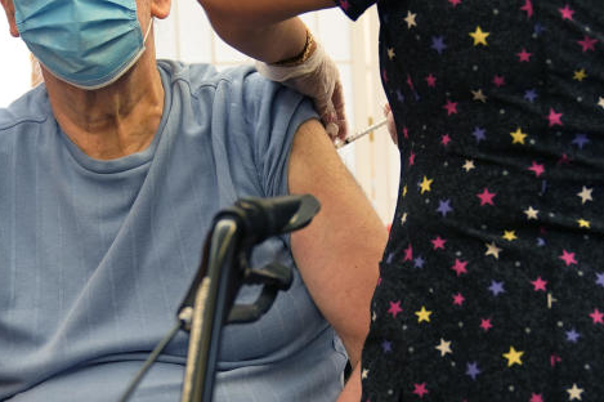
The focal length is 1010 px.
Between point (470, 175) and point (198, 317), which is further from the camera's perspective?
point (470, 175)

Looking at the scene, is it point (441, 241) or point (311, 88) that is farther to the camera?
point (311, 88)

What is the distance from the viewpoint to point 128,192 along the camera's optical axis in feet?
4.28

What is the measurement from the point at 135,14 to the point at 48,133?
0.19 m

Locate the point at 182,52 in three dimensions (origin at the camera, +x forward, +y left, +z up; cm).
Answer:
(268, 31, 39)

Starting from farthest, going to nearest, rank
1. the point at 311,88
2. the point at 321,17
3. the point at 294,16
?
the point at 321,17
the point at 311,88
the point at 294,16

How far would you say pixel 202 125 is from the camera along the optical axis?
134cm

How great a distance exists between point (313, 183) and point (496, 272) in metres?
0.47

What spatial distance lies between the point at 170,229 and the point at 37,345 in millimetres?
215

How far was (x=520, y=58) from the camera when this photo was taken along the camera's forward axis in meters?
0.84

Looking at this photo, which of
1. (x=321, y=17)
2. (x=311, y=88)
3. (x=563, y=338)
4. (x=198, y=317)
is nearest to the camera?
(x=198, y=317)

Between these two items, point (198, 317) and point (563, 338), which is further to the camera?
point (563, 338)

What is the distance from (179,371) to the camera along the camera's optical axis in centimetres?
121

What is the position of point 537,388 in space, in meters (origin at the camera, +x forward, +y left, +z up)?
(0.84, -0.20, -0.16)

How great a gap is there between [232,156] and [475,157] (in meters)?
0.50

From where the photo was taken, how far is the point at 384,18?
0.93 metres

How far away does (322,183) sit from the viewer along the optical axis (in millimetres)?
1289

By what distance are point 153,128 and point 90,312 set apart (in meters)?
0.27

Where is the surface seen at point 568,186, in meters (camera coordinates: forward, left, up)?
(0.85, -0.23, 0.01)

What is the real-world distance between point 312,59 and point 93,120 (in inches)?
12.4

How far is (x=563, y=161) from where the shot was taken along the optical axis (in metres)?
0.85

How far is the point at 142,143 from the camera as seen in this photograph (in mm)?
1357

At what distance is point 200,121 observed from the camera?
135 cm
